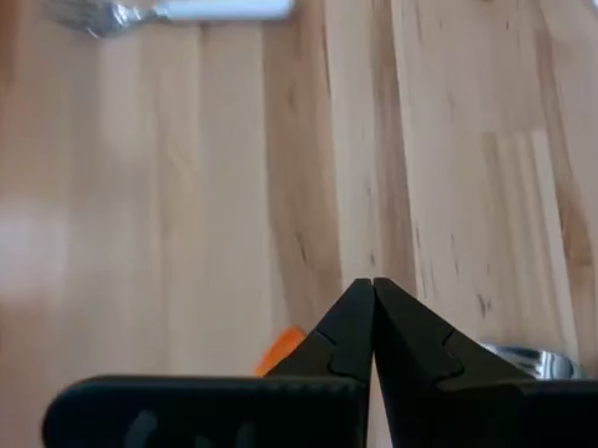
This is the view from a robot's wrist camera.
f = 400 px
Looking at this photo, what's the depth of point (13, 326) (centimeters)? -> about 27.2 centimeters
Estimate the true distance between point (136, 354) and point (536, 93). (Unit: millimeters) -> about 295 millimeters
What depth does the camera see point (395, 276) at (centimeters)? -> about 23.6 centimeters
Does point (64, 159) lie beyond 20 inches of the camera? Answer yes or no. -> no
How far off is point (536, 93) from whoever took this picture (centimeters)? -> about 23.8 centimeters
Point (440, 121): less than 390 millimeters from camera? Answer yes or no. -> yes
